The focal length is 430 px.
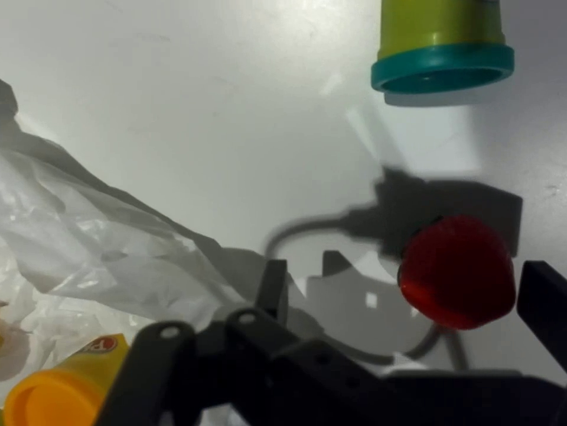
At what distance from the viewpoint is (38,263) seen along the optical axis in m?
0.196

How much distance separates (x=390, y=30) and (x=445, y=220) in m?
0.079

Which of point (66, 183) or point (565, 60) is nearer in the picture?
point (565, 60)

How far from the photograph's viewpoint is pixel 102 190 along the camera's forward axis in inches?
9.26

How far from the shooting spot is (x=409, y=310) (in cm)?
20.8

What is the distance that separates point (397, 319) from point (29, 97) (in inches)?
8.51

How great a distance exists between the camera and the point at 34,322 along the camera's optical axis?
10.27 inches

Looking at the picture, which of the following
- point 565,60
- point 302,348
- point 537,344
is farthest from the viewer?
point 537,344

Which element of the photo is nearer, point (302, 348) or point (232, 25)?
point (302, 348)

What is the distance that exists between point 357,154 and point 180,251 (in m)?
0.091

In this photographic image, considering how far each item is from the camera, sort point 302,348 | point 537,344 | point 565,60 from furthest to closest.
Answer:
point 537,344, point 565,60, point 302,348

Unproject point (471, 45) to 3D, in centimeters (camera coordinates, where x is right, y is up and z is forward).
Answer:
(6.0, 5.3, 13.3)

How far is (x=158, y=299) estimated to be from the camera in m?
0.179

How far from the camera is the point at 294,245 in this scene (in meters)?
0.215

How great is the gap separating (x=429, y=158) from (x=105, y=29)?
6.39 inches

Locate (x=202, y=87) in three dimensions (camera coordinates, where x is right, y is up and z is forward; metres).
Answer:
(-0.038, 0.059, 0.208)

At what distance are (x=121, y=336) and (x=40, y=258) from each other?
7.1 cm

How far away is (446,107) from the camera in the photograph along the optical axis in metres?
0.181

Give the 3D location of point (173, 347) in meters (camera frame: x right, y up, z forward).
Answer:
(-0.025, -0.031, 0.103)

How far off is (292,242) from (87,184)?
0.112 m

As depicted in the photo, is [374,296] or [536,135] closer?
[536,135]

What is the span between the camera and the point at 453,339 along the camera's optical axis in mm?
206

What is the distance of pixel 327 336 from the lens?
223 mm
